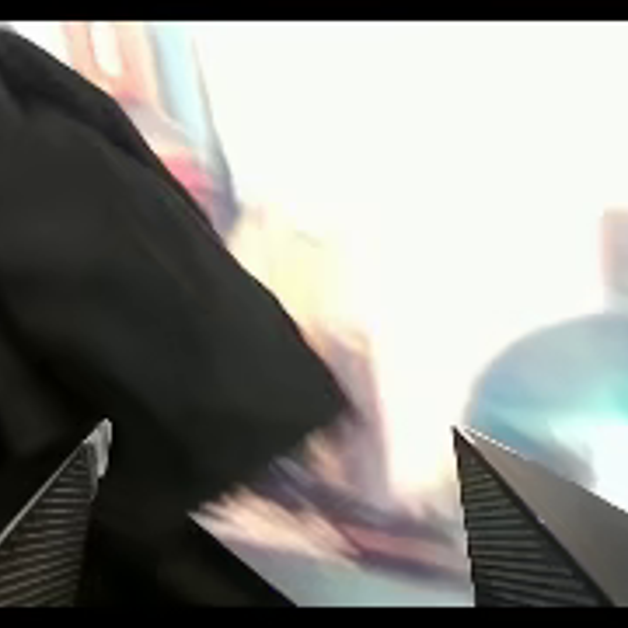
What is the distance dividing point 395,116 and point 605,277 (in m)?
0.054

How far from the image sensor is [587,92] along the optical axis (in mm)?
152

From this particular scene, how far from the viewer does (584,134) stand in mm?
156

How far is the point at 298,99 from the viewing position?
0.586 ft

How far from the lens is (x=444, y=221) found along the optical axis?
177 millimetres

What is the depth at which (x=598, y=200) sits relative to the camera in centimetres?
16.1

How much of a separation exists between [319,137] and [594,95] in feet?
0.189

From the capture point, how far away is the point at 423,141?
0.171 meters

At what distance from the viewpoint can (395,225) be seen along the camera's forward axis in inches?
7.18

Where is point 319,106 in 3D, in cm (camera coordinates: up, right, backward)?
(4.5, 0.1, -17.7)

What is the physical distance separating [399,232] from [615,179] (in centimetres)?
4.6

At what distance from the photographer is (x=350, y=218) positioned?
0.186 meters

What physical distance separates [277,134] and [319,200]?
0.70 inches

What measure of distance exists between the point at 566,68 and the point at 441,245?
1.76 inches

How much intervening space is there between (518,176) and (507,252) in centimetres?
1.7

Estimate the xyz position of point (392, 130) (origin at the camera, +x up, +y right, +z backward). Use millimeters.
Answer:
(39, 17, -173)

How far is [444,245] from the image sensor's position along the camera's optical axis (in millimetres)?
179

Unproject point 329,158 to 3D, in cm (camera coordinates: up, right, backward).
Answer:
(3.5, 0.3, -18.2)
